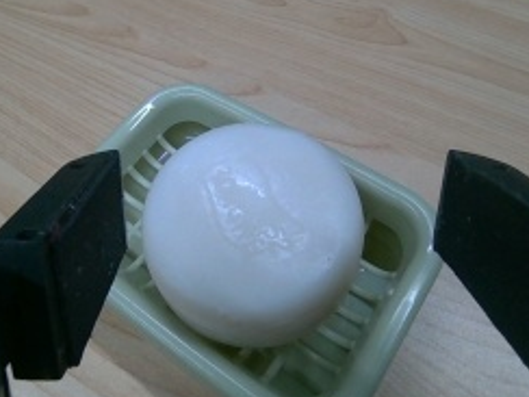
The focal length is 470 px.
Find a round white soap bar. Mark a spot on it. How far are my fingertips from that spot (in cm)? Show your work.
Where the fingertips would meet: at (279, 192), depth: about 11.2 cm
Round white soap bar: at (254, 220), depth: about 13.1 cm
Forward = object depth - fingertip depth = 13.1 - 11.2 = 1.9 cm
Right of the fingertips: about -0.5 cm
Down from the fingertips: about 0.9 cm
Distance = sqrt(forward^2 + right^2 + down^2) = sqrt(1.9^2 + (-0.5)^2 + 0.9^2) = 2.2 cm
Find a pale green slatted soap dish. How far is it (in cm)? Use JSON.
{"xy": [302, 382], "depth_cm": 13.3}
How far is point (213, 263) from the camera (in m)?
0.126
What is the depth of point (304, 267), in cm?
12.4
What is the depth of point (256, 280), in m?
0.123
